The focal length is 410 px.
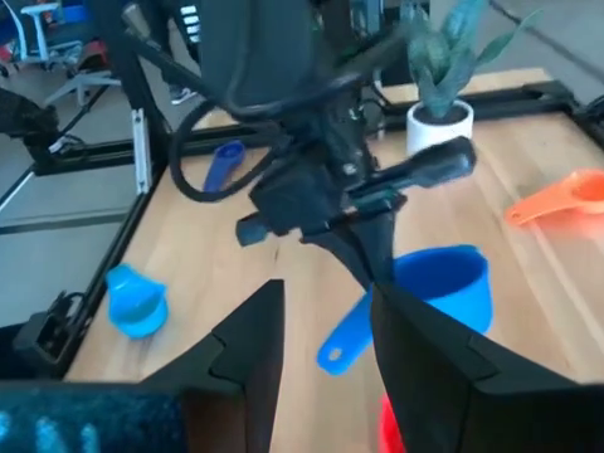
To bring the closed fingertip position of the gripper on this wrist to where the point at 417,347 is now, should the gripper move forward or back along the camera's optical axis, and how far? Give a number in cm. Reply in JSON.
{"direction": "back", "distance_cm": 3.4}

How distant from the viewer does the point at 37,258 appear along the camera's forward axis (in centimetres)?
190.0

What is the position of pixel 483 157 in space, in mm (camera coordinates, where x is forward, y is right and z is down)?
(632, 280, -106)

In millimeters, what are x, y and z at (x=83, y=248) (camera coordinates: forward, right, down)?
(1907, -1042, 105)

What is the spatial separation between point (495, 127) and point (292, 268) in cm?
44.2

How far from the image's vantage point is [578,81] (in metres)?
2.462

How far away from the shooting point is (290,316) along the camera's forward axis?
45.2 cm

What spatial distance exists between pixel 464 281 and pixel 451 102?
395 mm

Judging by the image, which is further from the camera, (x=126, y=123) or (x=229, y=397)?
(x=126, y=123)

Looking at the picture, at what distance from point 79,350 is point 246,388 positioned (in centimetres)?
48.1

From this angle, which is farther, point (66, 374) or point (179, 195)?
point (179, 195)

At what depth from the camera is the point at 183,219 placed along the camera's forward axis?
2.059 ft

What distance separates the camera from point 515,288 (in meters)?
0.442

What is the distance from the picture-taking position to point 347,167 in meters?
0.237

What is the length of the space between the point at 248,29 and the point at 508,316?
0.373 m

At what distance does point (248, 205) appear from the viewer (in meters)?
0.632

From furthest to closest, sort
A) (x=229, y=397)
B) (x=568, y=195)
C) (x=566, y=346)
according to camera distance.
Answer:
1. (x=568, y=195)
2. (x=566, y=346)
3. (x=229, y=397)

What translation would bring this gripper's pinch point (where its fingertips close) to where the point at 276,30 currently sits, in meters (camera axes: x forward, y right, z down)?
(0.090, -0.021, -0.115)

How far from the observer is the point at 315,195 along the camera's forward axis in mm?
251

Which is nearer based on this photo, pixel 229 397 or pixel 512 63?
pixel 229 397

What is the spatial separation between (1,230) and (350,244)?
247.3 centimetres

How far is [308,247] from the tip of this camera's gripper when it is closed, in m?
0.425

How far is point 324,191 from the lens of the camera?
248 millimetres

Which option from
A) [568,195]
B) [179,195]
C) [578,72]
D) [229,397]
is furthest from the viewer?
[578,72]

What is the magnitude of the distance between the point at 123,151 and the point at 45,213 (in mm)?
1753

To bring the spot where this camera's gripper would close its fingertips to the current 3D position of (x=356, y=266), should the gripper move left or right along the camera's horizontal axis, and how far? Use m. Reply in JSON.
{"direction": "right", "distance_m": 0.029}

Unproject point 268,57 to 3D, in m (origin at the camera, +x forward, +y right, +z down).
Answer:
(0.205, -0.017, -0.086)
